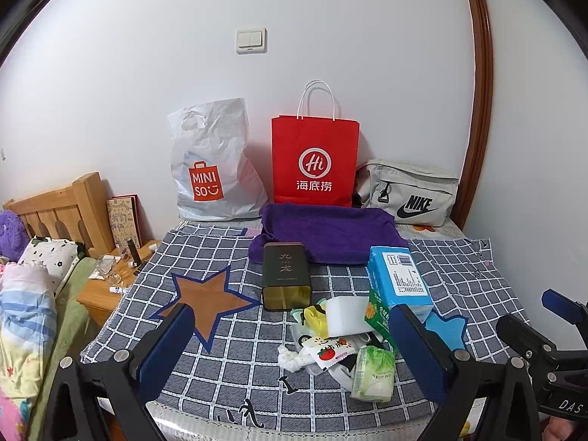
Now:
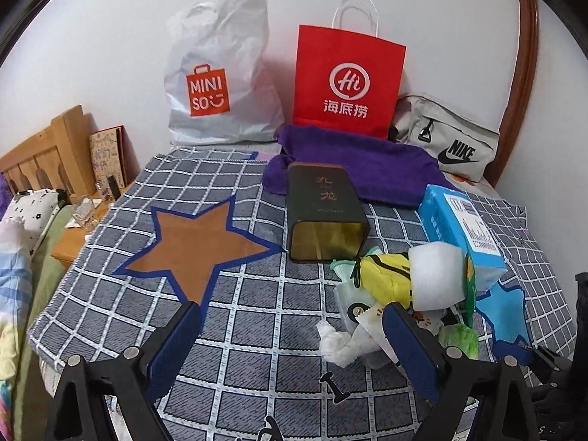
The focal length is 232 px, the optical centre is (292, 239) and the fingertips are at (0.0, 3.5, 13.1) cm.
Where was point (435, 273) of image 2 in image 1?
[341, 317]
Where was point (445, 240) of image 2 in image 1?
[379, 288]
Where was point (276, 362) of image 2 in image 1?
[253, 369]
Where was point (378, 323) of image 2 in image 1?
[316, 347]
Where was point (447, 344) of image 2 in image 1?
[360, 360]
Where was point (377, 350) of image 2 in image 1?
[313, 363]
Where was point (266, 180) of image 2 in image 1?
[251, 254]
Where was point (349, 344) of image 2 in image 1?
[295, 358]
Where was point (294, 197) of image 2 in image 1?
[265, 271]
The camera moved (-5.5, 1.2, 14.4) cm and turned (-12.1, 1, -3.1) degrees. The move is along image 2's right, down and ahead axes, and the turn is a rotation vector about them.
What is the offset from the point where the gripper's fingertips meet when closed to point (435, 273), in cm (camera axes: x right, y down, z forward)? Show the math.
Same point in image 1: (341, 317)
Lens distortion: too large to triangulate
Estimated depth ≈ 14.6 cm
Right of the camera ≈ 10.6 cm
Down from the camera ≈ 2.5 cm
From the fingertips = (right, down, depth) − fingertips = (10.6, 2.5, 14.6) − (0.0, 3.5, 13.1) = (10.6, -1.0, 1.5) cm
Would the fingertips close on that exact spot? no
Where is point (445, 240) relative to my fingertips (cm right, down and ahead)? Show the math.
Same point in image 1: (379, 288)
Lens distortion: too large to triangulate
Estimated depth ≈ 25.6 cm
Right of the camera ≈ 20.1 cm
Down from the camera ≈ 0.1 cm
From the fingertips = (right, down, depth) − fingertips = (20.1, 0.1, 25.6) − (0.0, 3.5, 13.1) = (20.1, -3.4, 12.5) cm
Would the fingertips close on that exact spot? no
